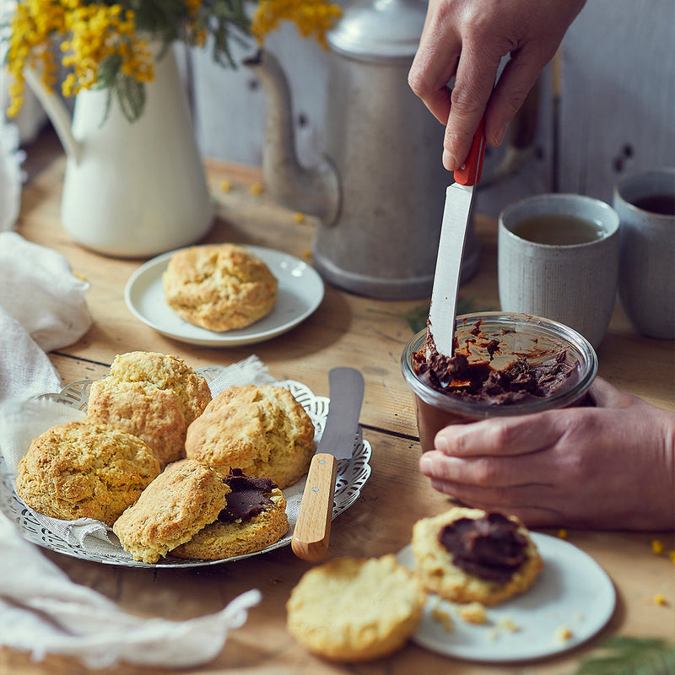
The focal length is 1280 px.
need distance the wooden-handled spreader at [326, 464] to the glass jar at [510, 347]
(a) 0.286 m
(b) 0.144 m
b
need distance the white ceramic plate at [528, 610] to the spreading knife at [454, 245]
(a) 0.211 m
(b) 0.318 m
a
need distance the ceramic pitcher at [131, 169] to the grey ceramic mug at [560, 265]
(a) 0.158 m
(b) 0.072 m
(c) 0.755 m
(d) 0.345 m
d
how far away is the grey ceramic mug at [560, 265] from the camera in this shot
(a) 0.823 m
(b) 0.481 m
a
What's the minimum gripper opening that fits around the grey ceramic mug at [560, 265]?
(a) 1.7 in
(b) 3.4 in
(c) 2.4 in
b
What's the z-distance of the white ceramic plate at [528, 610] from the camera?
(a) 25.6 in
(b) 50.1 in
a
